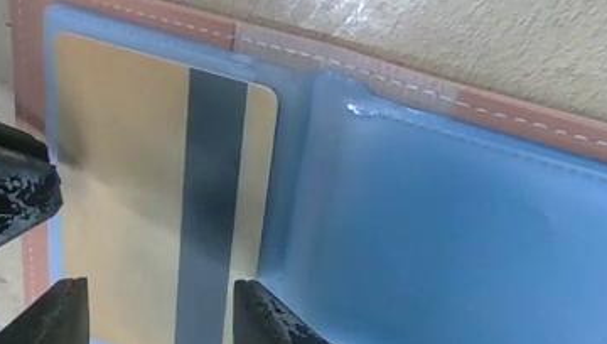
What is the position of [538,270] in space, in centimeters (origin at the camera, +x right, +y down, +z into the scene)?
(4.0, 1.7, 13.5)

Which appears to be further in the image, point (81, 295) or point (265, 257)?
point (265, 257)

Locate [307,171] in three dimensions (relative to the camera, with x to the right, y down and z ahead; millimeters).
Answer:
(0, 0, 147)

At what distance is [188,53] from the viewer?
0.150 meters

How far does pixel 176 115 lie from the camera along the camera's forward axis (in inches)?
6.09

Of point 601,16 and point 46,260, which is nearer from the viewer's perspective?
point 601,16

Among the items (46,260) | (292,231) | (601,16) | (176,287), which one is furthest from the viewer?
(46,260)

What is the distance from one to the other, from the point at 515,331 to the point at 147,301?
88 millimetres

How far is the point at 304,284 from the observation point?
0.157m

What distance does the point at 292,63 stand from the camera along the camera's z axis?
14.2cm

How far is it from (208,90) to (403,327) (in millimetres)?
61

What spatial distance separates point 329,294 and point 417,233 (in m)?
0.025

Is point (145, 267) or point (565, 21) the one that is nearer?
point (565, 21)

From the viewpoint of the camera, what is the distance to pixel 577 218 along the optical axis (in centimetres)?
13.0

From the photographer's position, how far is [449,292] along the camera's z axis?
143mm

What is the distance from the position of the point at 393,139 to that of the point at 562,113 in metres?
0.027

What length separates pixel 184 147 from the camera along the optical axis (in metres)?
0.157

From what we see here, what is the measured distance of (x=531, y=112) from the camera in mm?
128

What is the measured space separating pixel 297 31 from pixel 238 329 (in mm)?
56

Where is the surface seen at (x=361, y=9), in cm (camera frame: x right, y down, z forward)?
(1.0, -2.9, 13.3)

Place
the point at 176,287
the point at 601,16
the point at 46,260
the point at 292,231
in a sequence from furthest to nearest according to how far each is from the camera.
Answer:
the point at 46,260 > the point at 176,287 > the point at 292,231 > the point at 601,16

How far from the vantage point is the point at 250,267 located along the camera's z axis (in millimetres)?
162

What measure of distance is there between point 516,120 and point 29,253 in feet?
0.454
